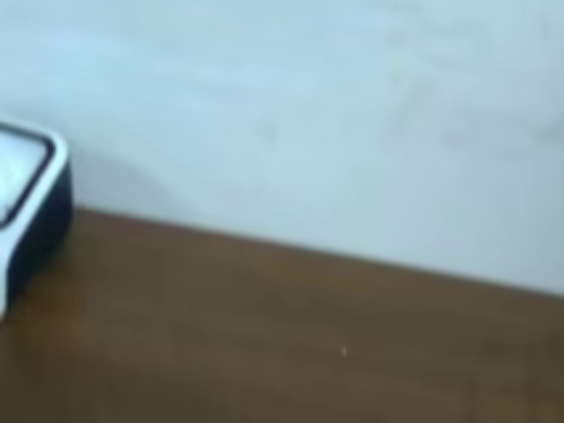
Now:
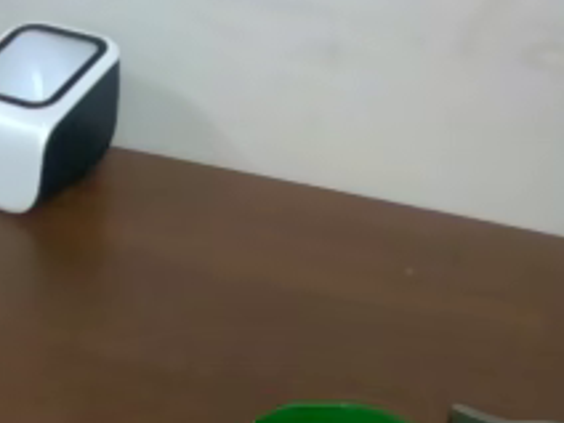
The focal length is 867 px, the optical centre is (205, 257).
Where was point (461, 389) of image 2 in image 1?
out of view
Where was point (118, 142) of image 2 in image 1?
[81, 209]
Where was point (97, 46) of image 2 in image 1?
[46, 147]
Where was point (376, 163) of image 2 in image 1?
[319, 222]
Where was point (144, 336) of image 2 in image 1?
out of view
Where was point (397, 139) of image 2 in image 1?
[337, 203]
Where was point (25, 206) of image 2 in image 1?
out of view
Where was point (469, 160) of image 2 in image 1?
[405, 221]
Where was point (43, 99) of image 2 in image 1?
[0, 219]
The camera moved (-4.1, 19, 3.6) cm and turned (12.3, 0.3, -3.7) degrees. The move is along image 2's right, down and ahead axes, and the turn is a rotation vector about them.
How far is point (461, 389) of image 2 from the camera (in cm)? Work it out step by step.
In image 1: out of view, so can't triangulate
Estimated depth ≈ 43.5 cm
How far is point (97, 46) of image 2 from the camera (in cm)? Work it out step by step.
In image 1: (46, 147)
Lens distortion: small
Corrected for the turn = (46, 147) rotated by (-12.3, -0.3, 3.7) degrees = (44, 324)
Shift in y = 324 - 46 = 278 px
Pixels from centre = 324 - 257 = 67 px
Depth = (focal length * move down - pixels from centre * move ahead) / shift = (867 * 19 - 67 * 3.6) / 278 = (16473 - 241.2) / 278 = 16231.8 / 278 = 58.4 cm
